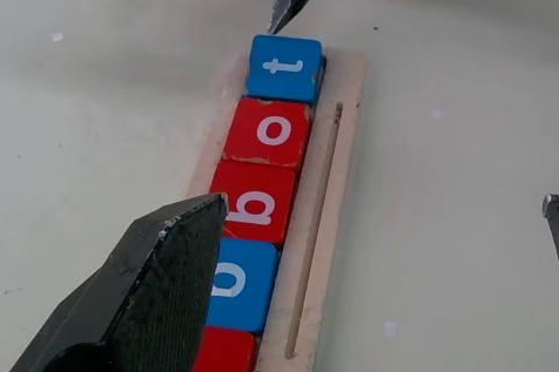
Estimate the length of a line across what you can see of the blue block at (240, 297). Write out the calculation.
Actual span ≈ 3.0 cm
Edge pixels: (235, 329), (251, 241)
Span in the image = √((251 − 235)² + (329 − 241)²) = 89 px
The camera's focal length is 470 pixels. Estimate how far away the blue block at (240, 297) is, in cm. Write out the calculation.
Distance = focal length × actual span / span in the image = 470 × 3.0 / 89 = 15.8 cm
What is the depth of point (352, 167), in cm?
19.2
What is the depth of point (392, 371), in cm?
15.4
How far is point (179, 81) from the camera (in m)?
0.211
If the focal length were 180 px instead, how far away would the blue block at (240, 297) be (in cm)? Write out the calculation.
Distance = focal length × actual span / span in the image = 180 × 3.0 / 89 = 6.1 cm
